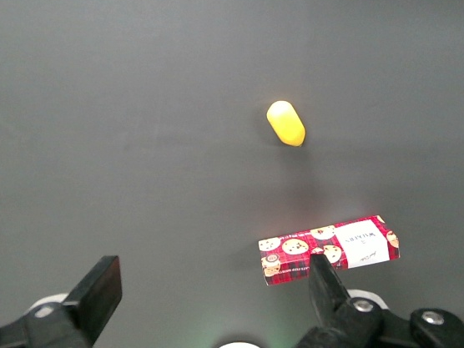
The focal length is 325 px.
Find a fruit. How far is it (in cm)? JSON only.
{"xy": [286, 123], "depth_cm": 53.6}
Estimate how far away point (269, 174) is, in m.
0.603
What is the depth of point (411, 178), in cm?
60.4
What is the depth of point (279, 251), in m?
0.580
